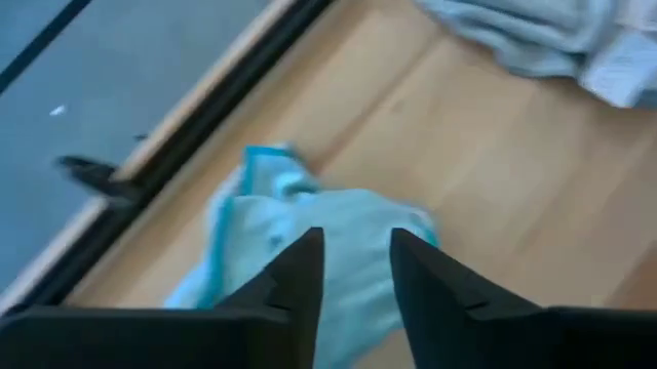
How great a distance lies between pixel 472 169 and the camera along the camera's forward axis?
0.874ft

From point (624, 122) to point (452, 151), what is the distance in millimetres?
136

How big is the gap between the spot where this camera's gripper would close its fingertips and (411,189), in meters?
0.169

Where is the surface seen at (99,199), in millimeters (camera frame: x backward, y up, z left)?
(-268, -10, 188)

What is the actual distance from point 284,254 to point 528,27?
28.4cm

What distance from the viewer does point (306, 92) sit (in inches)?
11.41

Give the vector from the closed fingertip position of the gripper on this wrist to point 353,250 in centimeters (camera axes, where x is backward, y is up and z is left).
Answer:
(-9.3, -1.9, -0.4)

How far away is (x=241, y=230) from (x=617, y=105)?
284mm

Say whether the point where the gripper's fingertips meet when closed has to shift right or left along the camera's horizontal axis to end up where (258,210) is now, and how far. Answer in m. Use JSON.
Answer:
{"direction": "left", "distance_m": 0.057}

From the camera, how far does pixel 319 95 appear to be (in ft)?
0.945

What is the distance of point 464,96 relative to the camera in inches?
10.86

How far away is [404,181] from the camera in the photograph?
27.0cm

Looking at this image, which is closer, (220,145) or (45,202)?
(220,145)

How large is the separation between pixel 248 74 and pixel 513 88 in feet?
0.731

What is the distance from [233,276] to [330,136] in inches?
5.55

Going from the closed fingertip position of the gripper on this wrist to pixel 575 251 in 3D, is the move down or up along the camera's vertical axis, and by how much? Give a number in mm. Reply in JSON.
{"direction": "down", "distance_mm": 30}

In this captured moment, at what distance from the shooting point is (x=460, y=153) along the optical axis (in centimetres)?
26.9

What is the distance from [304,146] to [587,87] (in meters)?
0.222

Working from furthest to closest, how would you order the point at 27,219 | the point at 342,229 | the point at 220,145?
the point at 27,219 > the point at 220,145 > the point at 342,229

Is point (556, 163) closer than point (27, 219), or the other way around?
point (556, 163)

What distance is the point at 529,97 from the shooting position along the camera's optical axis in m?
0.271

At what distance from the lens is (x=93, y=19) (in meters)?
1.381

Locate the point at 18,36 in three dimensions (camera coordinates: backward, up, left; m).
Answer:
(-1.451, 0.665, 1.369)

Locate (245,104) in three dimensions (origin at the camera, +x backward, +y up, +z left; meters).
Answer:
(-0.294, 0.074, 0.075)

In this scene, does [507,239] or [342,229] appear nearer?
[342,229]

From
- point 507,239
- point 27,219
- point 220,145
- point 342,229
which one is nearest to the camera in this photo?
point 342,229

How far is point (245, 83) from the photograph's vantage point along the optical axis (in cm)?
28.7
